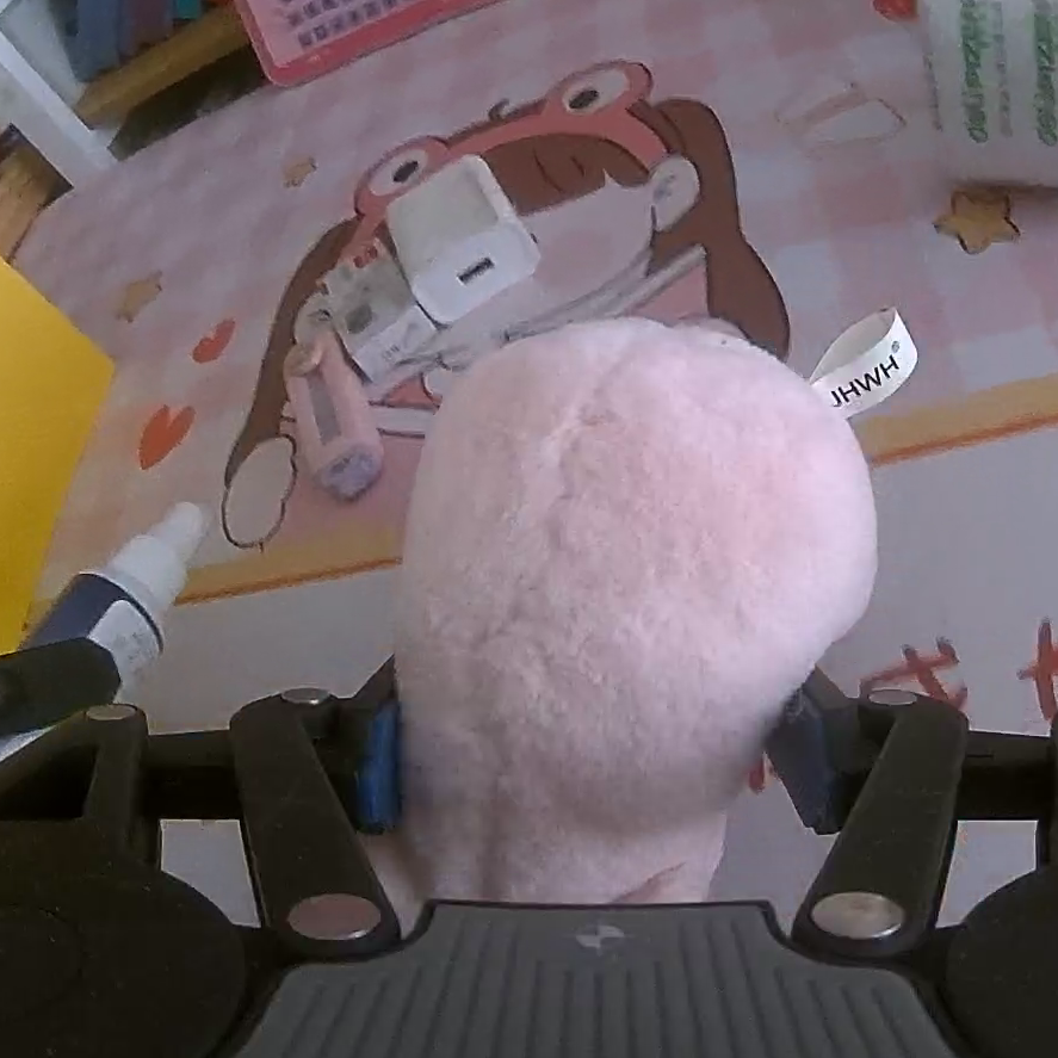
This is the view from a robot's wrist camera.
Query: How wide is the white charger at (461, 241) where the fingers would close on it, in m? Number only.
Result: 0.043
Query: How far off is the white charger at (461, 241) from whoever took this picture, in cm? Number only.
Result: 29.2
